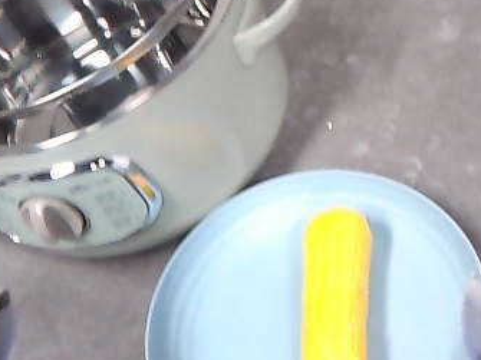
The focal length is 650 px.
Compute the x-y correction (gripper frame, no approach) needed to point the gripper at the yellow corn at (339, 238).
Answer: To center the yellow corn at (339, 238) on the tool axis, the gripper moves 5.6 centimeters right and 9.4 centimeters down.
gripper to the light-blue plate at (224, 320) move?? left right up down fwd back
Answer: 1.2 centimeters left, 15.6 centimeters down and 23.4 centimeters forward to get there.
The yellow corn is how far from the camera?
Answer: Roughly 37.6 centimeters from the viewpoint.
